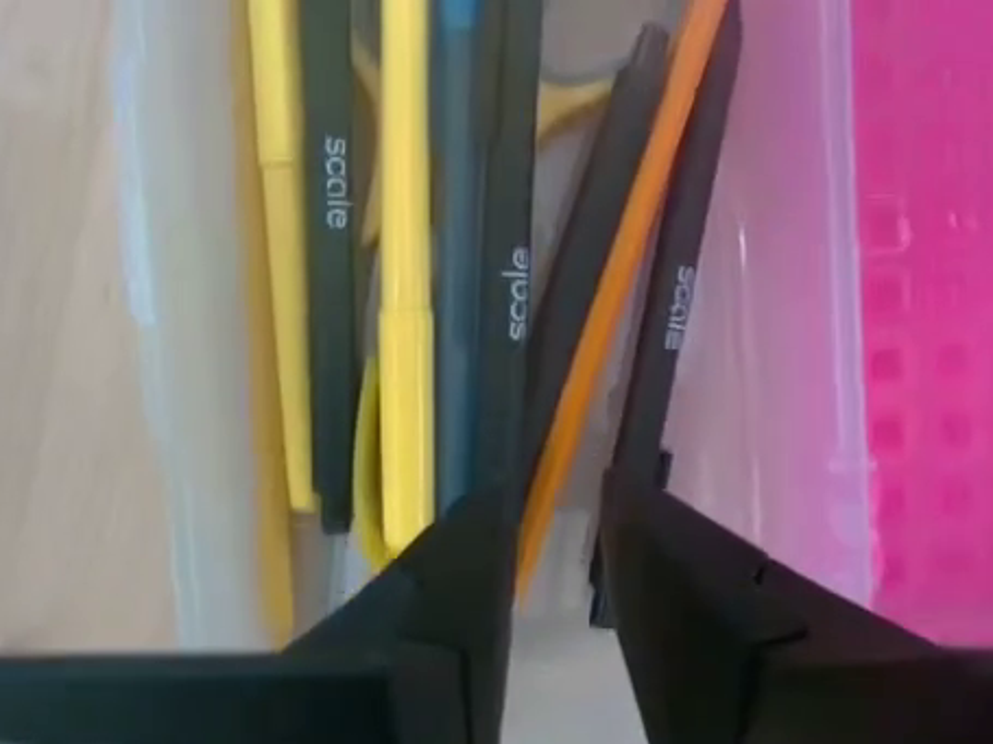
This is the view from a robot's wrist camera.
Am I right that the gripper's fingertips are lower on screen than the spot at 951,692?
No
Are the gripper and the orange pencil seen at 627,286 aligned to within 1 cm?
No
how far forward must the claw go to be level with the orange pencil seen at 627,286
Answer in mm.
59 mm
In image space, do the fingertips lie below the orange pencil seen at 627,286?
Yes
